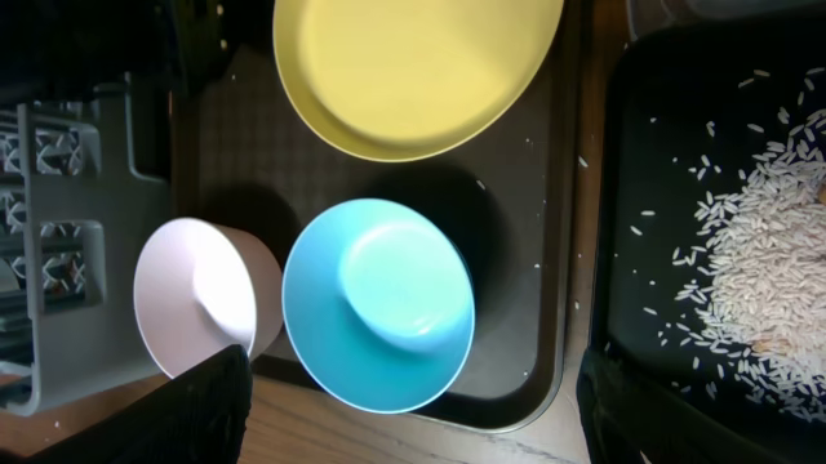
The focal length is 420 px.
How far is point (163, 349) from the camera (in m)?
0.312
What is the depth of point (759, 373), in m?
0.206
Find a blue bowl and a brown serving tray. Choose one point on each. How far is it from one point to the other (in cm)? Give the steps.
Blue bowl: pixel (377, 297), depth ≈ 28.1 cm
Brown serving tray: pixel (262, 175), depth ≈ 31.7 cm
Difference across the image ≈ 12.5 cm
Depth difference = 31.7 - 28.1 = 3.6 cm
Straight-line distance = sqrt(difference across the image^2 + depth difference^2) = sqrt(12.5^2 + 3.6^2) = 13.0 cm
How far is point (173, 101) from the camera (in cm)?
34.7
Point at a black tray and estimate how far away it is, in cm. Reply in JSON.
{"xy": [680, 71], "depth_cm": 21.2}
